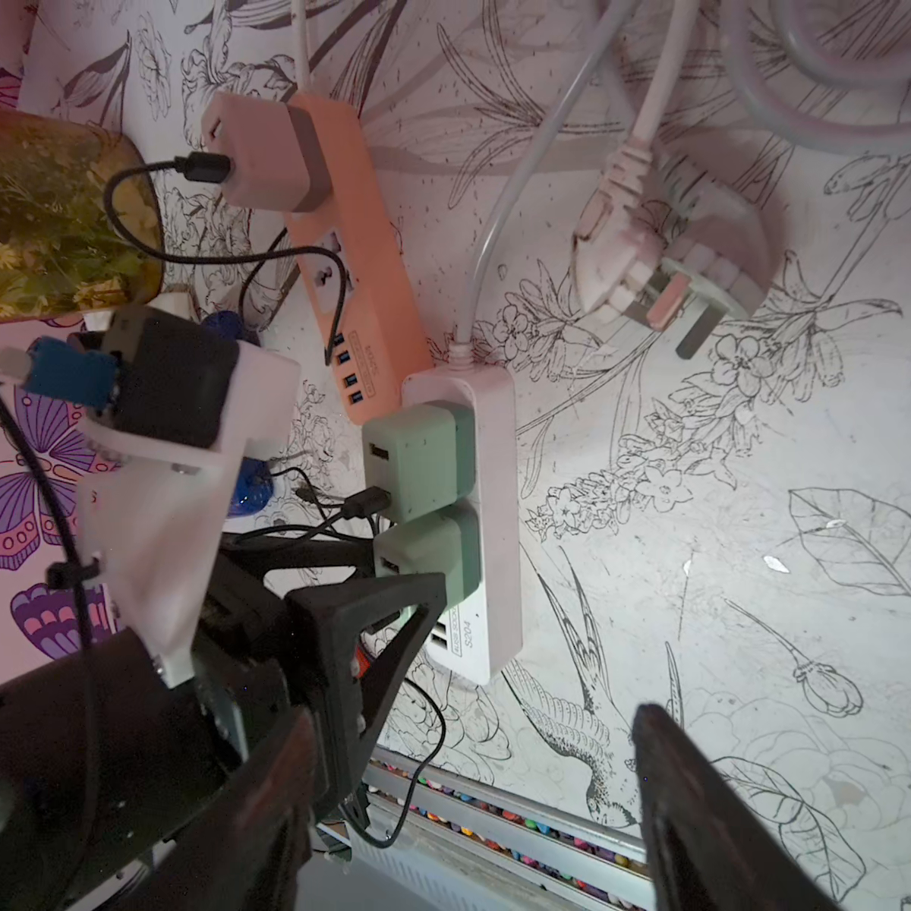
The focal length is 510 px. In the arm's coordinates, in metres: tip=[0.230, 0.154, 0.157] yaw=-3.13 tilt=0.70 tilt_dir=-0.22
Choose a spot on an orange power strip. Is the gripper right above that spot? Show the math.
Orange power strip: at (357, 260)
Spot straight below the gripper: (716, 486)
Error right in the image ≈ -0.173 m
Error up in the image ≈ 0.081 m
Image right, in the arm's axes = (cos(yaw), sin(yaw)) = (cos(-3.13), sin(-3.13)) = (-1.000, -0.012)
Image up, in the arm's axes = (-sin(yaw), cos(yaw)) = (0.012, -1.000)
Move = error right × image right + error up × image up = -0.173 × (-1.000, -0.012) + 0.081 × (0.012, -1.000) = (0.174, -0.079) m
New position = tip + move = (0.230, 0.154) + (0.174, -0.079) = (0.404, 0.075) m
Length of the move = √(0.174² + (-0.079)²) = 0.191 m
Lined up (within 0.02 m)? 0.191 ≥ 0.02, so no
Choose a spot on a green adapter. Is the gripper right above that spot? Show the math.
Green adapter: at (414, 461)
Spot straight below the gripper: (716, 486)
Error right in the image ≈ -0.097 m
Error up in the image ≈ 0.007 m
Image right, in the arm's axes = (cos(yaw), sin(yaw)) = (cos(-3.13), sin(-3.13)) = (-1.000, -0.012)
Image up, in the arm's axes = (-sin(yaw), cos(yaw)) = (0.012, -1.000)
Move = error right × image right + error up × image up = -0.097 × (-1.000, -0.012) + 0.007 × (0.012, -1.000) = (0.097, -0.006) m
New position = tip + move = (0.230, 0.154) + (0.097, -0.006) = (0.327, 0.148) m
Length of the move = √(0.097² + (-0.006)²) = 0.097 m
Lined up (within 0.02 m)? 0.097 ≥ 0.02, so no
